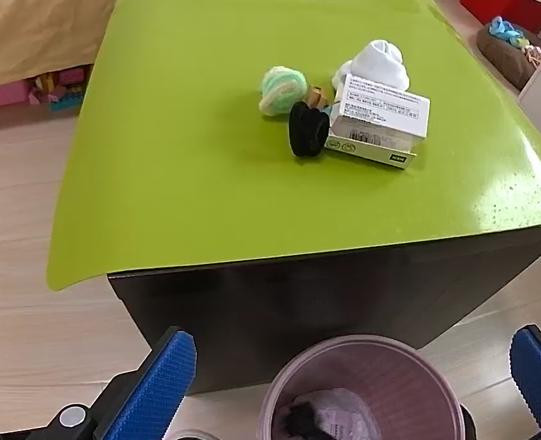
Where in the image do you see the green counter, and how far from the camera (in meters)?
(222, 176), 0.259 meters

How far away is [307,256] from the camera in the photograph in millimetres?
233

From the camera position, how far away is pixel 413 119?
25.7cm

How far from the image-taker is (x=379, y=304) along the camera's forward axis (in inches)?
13.28

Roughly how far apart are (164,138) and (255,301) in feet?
0.440

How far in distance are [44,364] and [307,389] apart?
0.414 m

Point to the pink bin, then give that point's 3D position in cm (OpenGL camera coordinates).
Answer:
(362, 432), at (11.7, -30.0, -48.6)

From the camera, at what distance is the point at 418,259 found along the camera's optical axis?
268 millimetres

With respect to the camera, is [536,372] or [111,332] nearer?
[536,372]

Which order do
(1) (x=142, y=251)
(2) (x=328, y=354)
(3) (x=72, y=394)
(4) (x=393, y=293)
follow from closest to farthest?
(1) (x=142, y=251), (4) (x=393, y=293), (2) (x=328, y=354), (3) (x=72, y=394)

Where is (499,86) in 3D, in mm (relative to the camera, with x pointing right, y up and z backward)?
(278, 172, -409)

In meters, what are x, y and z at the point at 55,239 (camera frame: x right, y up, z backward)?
(-0.148, -0.012, -0.239)

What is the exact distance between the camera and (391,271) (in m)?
0.277

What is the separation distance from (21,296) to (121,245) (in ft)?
1.675

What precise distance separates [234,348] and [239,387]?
0.213 metres

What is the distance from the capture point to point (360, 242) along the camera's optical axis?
241mm

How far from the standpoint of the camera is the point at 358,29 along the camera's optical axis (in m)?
0.410

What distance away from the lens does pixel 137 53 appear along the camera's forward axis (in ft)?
1.101
